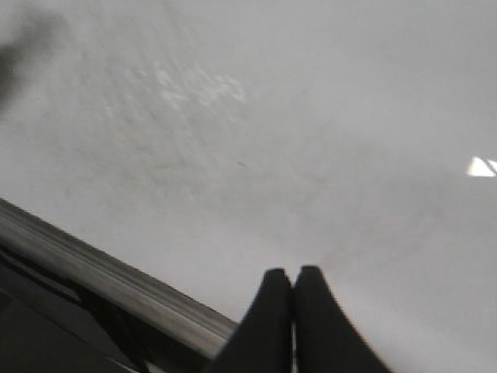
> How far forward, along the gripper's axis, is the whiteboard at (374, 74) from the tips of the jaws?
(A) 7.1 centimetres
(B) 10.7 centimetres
B
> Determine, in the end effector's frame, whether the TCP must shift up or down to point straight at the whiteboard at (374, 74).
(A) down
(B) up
B
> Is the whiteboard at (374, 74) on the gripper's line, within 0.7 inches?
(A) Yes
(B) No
B
